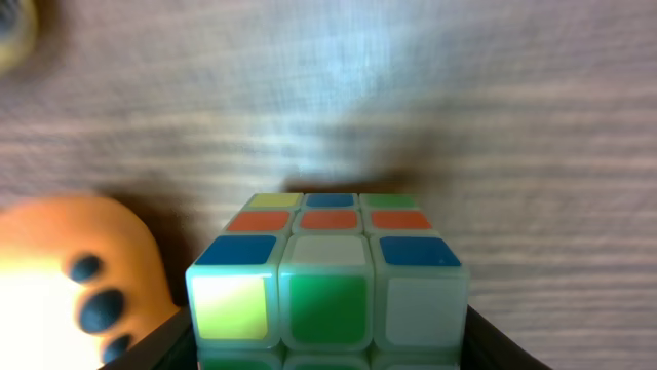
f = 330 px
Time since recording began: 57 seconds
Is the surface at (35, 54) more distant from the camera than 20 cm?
no
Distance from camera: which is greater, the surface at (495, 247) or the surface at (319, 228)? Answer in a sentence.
The surface at (495, 247), it's more distant.
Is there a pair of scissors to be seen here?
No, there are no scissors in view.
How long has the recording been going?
57 seconds
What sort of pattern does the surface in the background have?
It has blurry, streaky bands of grey and brown, rather like wood grain.
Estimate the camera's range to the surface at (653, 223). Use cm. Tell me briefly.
Maybe 12.8 cm.
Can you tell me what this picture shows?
A colourful puzzle cube is held in a dark gripper above a streaky grey-brown surface, with a blurry orange and white object with dark spots at the left.
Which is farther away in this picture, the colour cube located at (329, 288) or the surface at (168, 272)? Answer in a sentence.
The surface at (168, 272) sits farther back.
